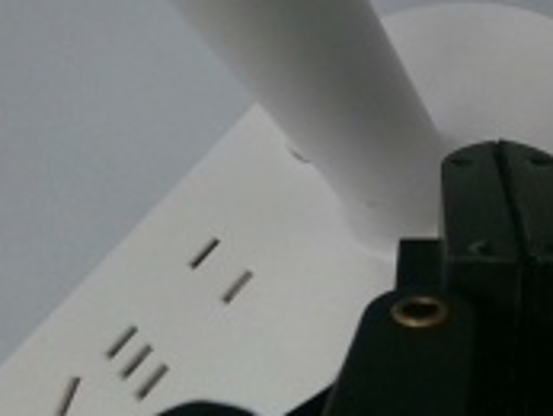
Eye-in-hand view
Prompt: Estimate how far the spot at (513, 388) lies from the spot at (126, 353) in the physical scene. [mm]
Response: The spot at (126, 353) and the spot at (513, 388) are 96 millimeters apart.

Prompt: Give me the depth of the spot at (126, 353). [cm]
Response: The camera is separated from the spot at (126, 353) by 15.2 centimeters.

